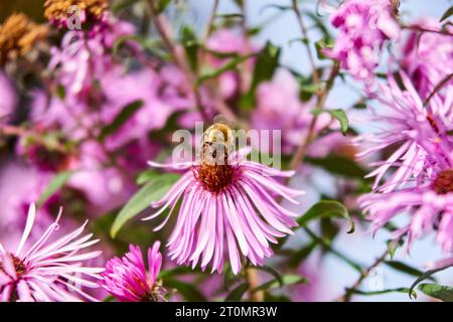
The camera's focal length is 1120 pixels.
The true length of the magenta flower at [227, 212], not its pixel size, is 4 centimeters.
The magenta flower at [227, 212] appears at a camera distance of 28 centimeters.
The vector from the honey bee at [217, 142] to the aster petal at [27, 227] has a length of 5 centimeters.
